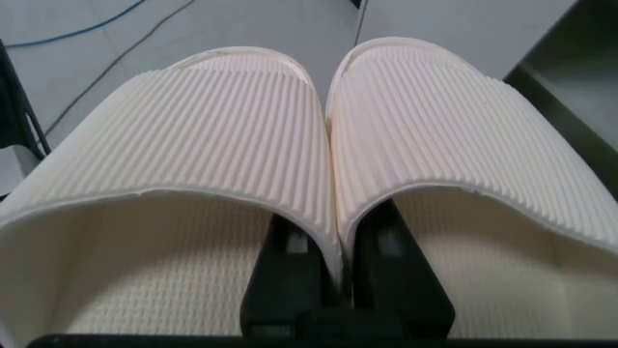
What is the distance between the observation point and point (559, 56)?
1.421 ft

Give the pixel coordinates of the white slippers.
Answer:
(328, 184)

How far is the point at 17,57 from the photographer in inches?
29.94

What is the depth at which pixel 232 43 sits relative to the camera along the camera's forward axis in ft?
2.735

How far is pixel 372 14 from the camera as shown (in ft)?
1.370

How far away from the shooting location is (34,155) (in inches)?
11.47
